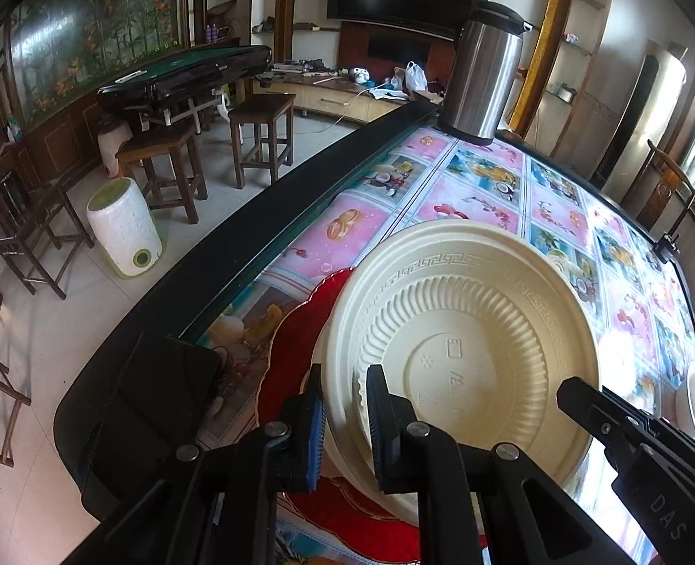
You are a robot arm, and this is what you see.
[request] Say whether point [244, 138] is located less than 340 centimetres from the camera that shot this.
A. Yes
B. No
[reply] A.
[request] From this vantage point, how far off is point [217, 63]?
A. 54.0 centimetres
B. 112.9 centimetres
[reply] B.
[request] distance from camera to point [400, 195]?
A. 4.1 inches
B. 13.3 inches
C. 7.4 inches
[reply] B.
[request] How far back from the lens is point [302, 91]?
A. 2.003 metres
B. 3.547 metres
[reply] A.
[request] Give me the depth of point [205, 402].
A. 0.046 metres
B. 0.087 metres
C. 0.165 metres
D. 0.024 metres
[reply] C.
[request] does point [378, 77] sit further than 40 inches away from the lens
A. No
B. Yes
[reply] B.
